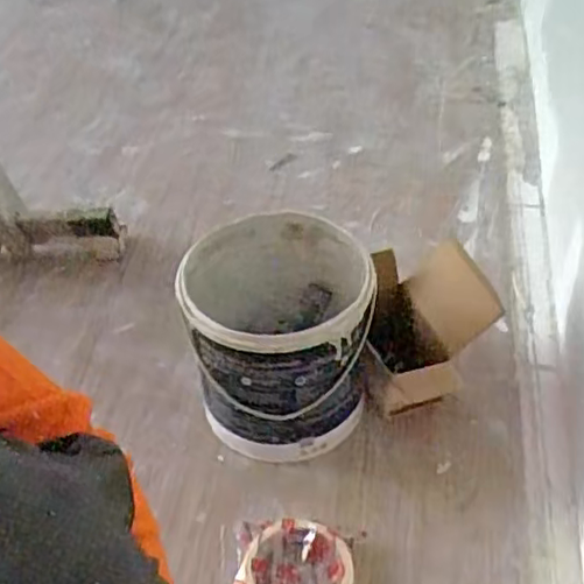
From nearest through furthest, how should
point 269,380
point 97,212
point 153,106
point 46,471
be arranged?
point 46,471
point 269,380
point 97,212
point 153,106

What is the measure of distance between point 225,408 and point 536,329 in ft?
1.327

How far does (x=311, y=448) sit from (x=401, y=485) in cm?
10.0

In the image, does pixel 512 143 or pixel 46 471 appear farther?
pixel 512 143

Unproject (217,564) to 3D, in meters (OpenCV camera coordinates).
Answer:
(-0.071, 0.260, 0.689)

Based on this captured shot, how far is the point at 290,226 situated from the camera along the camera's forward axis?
770 millimetres

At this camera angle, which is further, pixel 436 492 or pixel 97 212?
pixel 97 212

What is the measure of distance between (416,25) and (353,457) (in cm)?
94.4

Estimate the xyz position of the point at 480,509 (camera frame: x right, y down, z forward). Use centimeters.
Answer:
(19.1, 22.0, 73.6)

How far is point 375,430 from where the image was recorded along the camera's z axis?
795 mm

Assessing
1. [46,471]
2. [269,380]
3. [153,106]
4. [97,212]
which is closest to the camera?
[46,471]

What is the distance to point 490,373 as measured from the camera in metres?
0.840

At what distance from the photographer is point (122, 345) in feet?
2.905

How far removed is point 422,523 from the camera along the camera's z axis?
726 millimetres

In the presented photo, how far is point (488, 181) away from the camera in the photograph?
1053 millimetres

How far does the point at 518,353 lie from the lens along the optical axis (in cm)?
86.1

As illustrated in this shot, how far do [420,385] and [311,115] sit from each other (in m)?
0.711

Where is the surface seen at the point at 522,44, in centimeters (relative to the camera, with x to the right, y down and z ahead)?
(40.0, -42.8, 131.1)

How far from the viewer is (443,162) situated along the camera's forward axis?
118.5cm

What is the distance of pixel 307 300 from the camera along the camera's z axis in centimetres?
81.6

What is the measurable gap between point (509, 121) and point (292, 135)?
14.25 inches

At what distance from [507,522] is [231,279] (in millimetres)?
387
